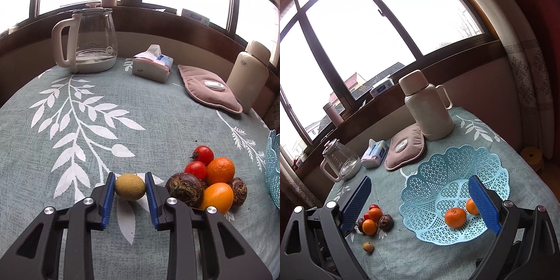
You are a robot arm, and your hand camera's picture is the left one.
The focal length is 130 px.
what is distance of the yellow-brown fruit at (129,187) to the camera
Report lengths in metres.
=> 0.109 metres.
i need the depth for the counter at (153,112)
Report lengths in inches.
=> 8.7 inches.
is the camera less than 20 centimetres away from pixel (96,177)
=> Yes.
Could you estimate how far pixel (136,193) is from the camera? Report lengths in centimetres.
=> 11.0 centimetres.
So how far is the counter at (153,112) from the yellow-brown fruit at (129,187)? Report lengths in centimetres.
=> 14.5 centimetres.
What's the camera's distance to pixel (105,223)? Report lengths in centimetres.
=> 6.7 centimetres.
